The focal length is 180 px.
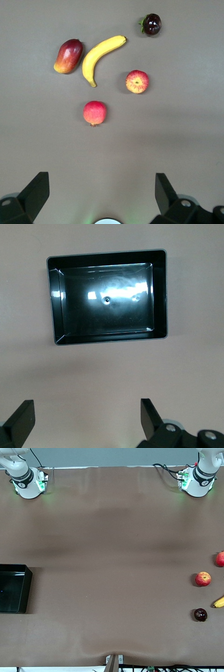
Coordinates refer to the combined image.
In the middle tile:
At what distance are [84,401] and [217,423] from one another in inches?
19.13

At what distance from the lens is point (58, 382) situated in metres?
0.617

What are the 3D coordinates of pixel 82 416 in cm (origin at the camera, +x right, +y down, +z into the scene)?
(-10.5, 28.8, 64.1)

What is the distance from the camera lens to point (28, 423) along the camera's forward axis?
134mm

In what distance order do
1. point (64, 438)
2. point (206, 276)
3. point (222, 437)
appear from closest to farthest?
point (222, 437), point (206, 276), point (64, 438)

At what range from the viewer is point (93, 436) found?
2.150ft

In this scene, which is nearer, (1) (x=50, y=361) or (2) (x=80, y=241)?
(2) (x=80, y=241)

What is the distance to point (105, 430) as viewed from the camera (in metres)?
0.655

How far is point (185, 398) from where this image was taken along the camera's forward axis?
25.68 inches

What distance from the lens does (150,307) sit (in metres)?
0.596

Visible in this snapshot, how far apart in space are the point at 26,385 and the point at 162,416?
19.52 inches

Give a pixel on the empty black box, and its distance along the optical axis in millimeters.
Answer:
(161, 294), 544 millimeters

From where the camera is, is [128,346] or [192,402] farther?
[192,402]

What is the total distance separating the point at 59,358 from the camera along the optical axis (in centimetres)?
60.5

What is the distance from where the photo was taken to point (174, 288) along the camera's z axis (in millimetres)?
592

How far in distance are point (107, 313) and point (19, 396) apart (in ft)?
1.406

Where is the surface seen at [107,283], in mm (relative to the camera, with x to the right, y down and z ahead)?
(-15, -166, 577)

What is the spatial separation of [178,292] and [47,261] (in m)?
0.410
